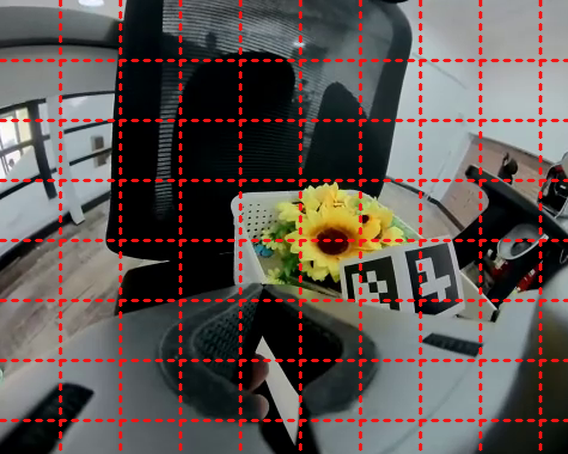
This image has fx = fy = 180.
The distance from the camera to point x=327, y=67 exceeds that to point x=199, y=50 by 7.4 cm.
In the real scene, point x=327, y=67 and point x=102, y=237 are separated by 106.9 cm, point to point.
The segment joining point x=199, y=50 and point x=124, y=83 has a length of 7.9 cm.
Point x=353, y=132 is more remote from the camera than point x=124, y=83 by 17.0 cm.
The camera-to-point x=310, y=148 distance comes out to 24.3 cm.
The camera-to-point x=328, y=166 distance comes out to 27.5 cm.
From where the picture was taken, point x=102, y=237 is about 62.8 cm away.
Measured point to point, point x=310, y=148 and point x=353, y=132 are 8.9 cm apart.
